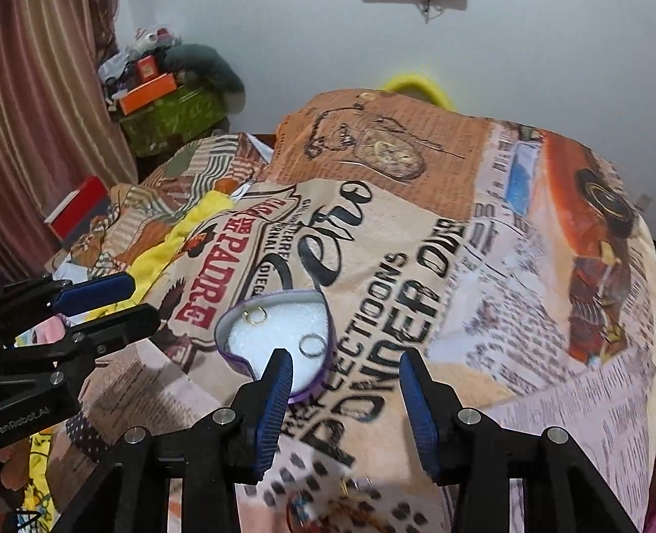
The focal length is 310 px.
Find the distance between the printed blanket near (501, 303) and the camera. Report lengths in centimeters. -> 26.3 cm
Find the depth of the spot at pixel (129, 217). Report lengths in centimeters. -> 74.7 cm
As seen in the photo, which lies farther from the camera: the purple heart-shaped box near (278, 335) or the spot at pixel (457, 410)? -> the purple heart-shaped box near (278, 335)
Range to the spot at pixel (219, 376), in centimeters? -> 24.3 cm
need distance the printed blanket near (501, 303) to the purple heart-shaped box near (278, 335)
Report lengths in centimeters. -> 21.1 cm
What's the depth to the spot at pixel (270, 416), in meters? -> 0.079 m
